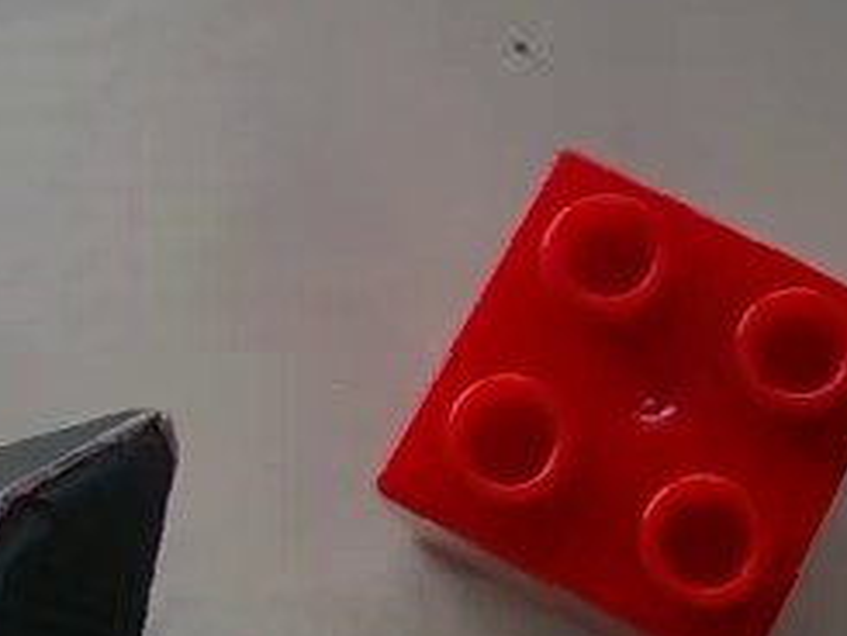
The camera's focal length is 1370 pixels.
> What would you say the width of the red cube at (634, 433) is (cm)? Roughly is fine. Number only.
3
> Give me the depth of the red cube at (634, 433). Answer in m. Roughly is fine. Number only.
0.10
